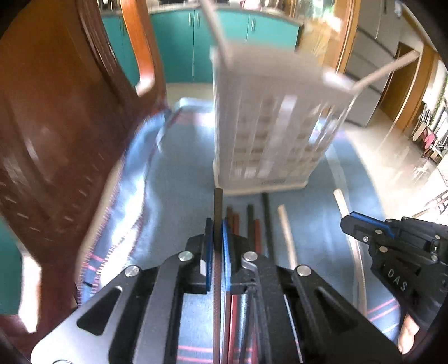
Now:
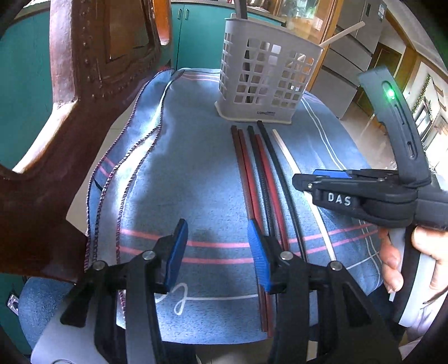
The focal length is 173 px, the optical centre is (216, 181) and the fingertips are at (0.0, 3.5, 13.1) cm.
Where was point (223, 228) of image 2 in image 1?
[198, 336]
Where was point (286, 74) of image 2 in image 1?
[302, 135]
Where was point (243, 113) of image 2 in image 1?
[243, 186]
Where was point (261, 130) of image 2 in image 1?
[264, 208]
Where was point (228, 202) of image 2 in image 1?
[204, 313]
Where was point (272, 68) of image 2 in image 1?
[283, 130]
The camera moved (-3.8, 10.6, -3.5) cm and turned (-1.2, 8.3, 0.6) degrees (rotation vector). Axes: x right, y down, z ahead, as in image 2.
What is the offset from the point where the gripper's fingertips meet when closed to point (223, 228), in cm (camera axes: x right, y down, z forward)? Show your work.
In image 1: (198, 336)
Lens distortion: too large to triangulate
Depth by eye ≈ 14.8 cm
Right of the camera ≈ 0.6 cm
Down from the camera ≈ 4.2 cm
Offset = (right, down, depth) − fingertips = (0.6, 4.2, 14.8) − (0.0, 3.5, 13.1) = (0.6, 0.7, 1.7) cm
Would the fingertips close on that exact spot? maybe
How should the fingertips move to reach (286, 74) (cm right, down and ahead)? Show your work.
In image 1: (302, 135)
Lens distortion: too large to triangulate
Depth by eye ≈ 20.2 cm
Right of the camera ≈ 10.2 cm
Down from the camera ≈ -15.5 cm
Offset = (right, down, depth) − fingertips = (10.2, -15.5, 20.2) − (0.0, 3.5, 13.1) = (10.2, -19.0, 7.1) cm
Would the fingertips close on that exact spot? no
